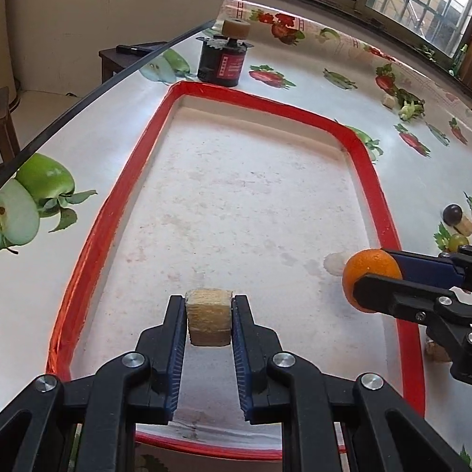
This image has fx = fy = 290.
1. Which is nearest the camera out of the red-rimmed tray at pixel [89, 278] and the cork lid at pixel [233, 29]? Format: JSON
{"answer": "red-rimmed tray"}
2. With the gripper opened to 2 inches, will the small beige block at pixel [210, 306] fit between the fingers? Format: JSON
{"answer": true}
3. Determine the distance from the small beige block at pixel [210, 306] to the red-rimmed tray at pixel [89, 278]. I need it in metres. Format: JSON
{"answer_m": 0.071}
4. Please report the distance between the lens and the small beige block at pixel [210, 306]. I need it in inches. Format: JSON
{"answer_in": 4.3}
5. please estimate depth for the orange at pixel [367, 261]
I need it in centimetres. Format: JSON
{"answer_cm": 13.8}
